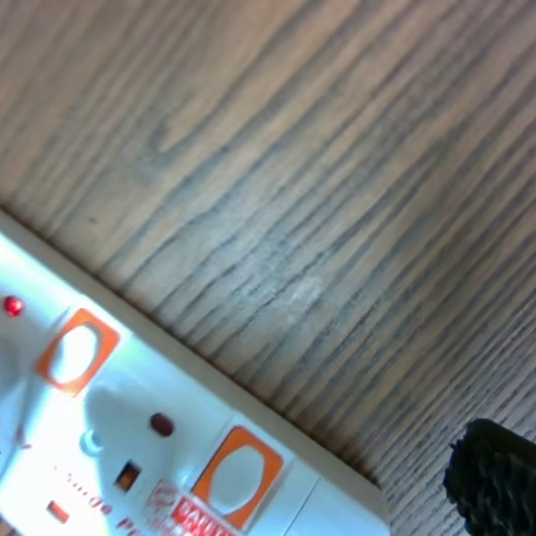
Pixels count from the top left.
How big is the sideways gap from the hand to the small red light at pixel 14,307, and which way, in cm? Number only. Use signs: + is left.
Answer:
6.1
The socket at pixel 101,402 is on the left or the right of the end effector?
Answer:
left
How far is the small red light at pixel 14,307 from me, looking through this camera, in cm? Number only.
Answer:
13.6
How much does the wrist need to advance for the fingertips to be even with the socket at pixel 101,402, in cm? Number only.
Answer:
3.0
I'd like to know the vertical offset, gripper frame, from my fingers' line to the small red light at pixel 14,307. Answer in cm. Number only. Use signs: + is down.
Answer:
-0.4
